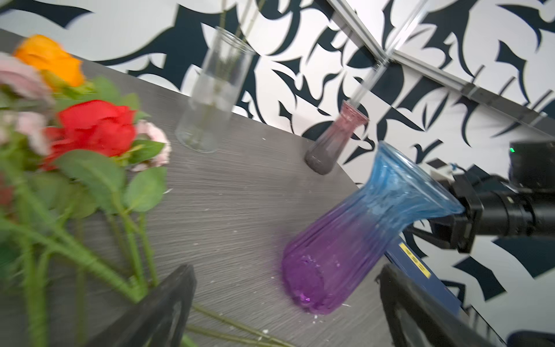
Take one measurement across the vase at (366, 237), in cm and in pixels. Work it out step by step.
Real span ≈ 21.7 cm
Edge pixels: (304, 307), (425, 172)
Span in pixels = √((425 − 304)² + (307 − 172)²) = 181 px
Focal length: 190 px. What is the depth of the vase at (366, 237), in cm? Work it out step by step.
Distance from the camera = focal length × real span ÷ span in pixels = 190 × 21.7 ÷ 181 = 22.8 cm
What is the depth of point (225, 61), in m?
0.325
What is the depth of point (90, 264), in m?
0.158
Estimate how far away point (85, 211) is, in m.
0.202
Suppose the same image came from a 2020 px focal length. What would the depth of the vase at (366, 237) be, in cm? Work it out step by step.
Distance from the camera = focal length × real span ÷ span in pixels = 2020 × 21.7 ÷ 181 = 242.2 cm
